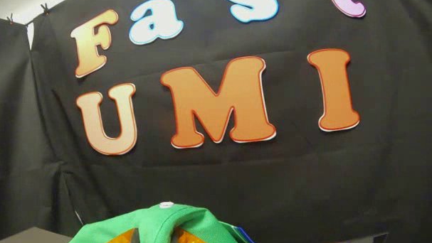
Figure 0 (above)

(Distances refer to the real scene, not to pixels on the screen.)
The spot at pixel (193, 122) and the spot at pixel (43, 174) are 85.2 centimetres apart.
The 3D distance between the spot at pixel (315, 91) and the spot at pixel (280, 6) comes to 45.7 centimetres.
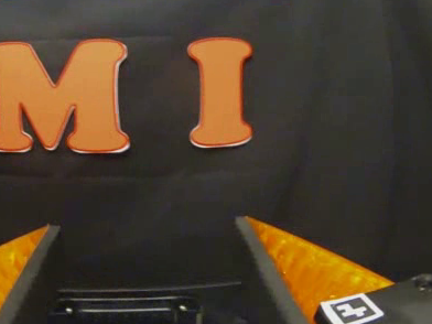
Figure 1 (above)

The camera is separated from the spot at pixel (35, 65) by 92.8 centimetres.
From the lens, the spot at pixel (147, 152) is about 103.6 centimetres away.
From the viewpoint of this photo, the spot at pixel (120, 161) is 102.2 centimetres away.
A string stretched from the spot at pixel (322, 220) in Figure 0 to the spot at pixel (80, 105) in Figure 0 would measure 131.7 centimetres.
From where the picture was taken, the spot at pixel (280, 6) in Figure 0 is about 90.3 centimetres away.
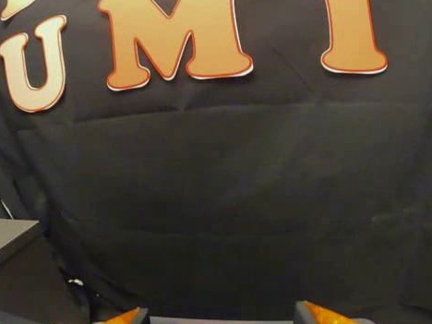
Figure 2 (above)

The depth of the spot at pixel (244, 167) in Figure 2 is 77.7 centimetres.
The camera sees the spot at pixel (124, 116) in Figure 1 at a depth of 100.8 centimetres.
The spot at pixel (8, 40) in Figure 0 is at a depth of 95.8 centimetres.
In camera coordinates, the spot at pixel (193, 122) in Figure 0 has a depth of 94.4 centimetres.
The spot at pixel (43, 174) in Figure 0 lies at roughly 94.6 centimetres from the camera.
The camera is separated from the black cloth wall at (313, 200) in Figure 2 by 75.7 centimetres.
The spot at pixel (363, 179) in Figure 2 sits 71.8 centimetres from the camera.
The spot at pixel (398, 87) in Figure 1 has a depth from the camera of 124.3 centimetres.
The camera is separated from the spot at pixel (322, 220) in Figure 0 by 81.5 centimetres.
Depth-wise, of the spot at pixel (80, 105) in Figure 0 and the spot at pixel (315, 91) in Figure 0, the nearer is the spot at pixel (315, 91) in Figure 0.
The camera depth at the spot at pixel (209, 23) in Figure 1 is 104.2 centimetres.
